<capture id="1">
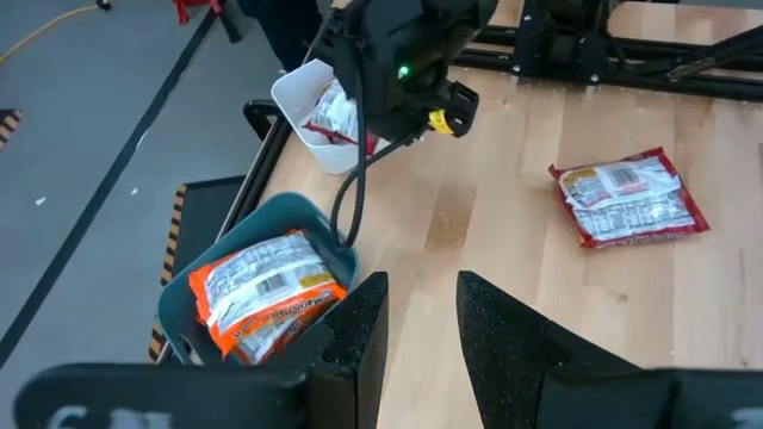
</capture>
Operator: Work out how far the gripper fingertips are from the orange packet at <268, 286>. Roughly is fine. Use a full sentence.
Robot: The gap from the gripper tips to the orange packet at <268, 286> is around 31 cm.
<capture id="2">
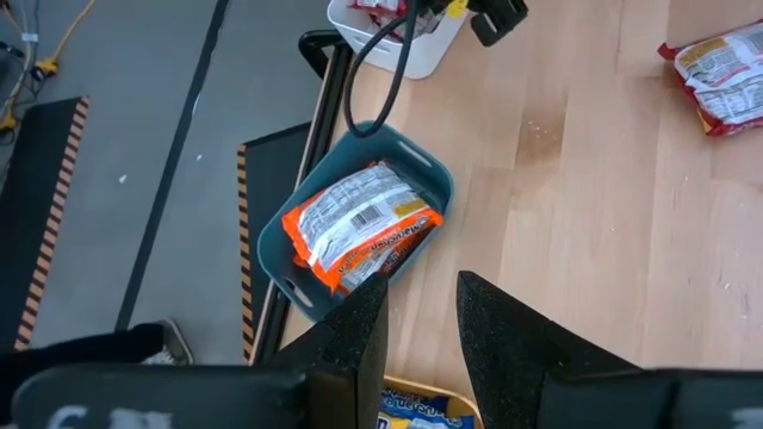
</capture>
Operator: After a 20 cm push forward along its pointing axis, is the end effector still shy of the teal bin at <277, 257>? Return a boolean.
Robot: true
